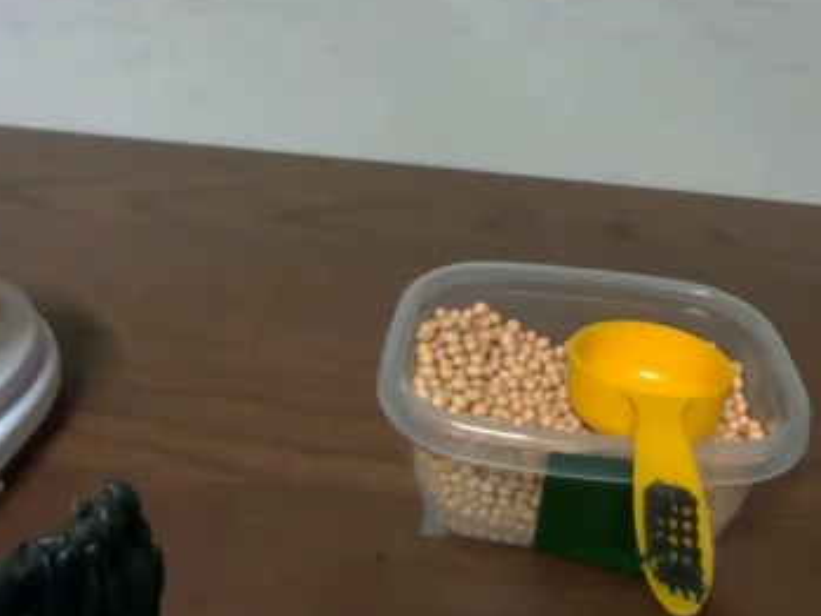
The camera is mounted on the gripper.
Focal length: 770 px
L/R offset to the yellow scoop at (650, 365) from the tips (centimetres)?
5.3 centimeters right

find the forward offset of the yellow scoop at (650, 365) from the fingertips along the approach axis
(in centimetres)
20.5 centimeters

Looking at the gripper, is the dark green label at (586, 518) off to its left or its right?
right

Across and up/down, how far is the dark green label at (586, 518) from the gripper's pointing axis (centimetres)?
2.4 centimeters right, then 12.1 centimeters down

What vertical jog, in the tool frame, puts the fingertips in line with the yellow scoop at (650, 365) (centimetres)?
8.9 centimeters down

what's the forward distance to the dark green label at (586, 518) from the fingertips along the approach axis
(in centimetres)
14.8 centimeters

